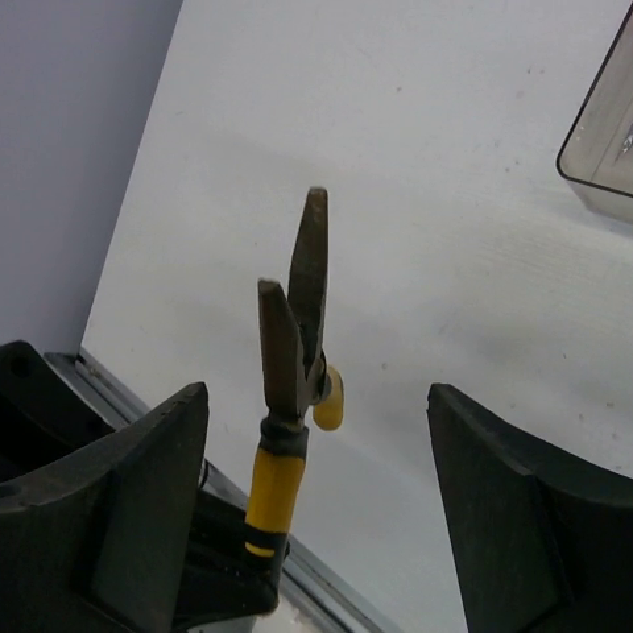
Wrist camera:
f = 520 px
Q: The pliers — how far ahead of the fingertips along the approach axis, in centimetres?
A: 0.6 cm
